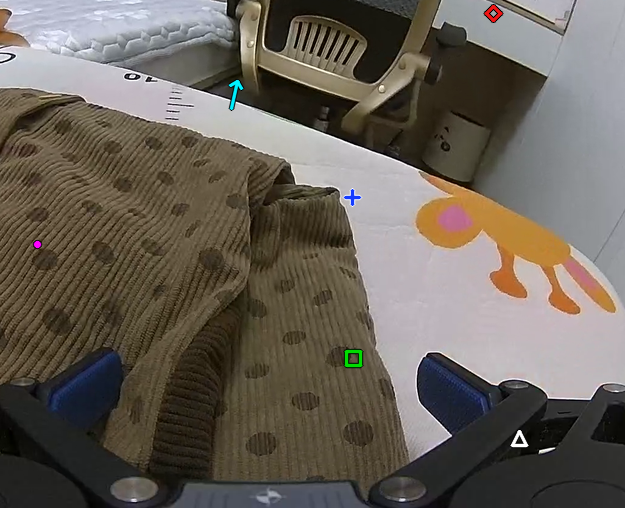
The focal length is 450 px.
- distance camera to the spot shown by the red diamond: 121 centimetres.
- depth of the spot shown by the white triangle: 7 centimetres.
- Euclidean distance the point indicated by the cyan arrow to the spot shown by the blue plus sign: 104 centimetres.
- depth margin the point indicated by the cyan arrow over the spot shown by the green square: 105 centimetres.
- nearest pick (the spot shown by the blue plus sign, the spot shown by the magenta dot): The spot shown by the magenta dot.
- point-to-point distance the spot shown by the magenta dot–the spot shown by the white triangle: 16 centimetres.
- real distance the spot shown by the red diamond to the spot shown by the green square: 143 centimetres.
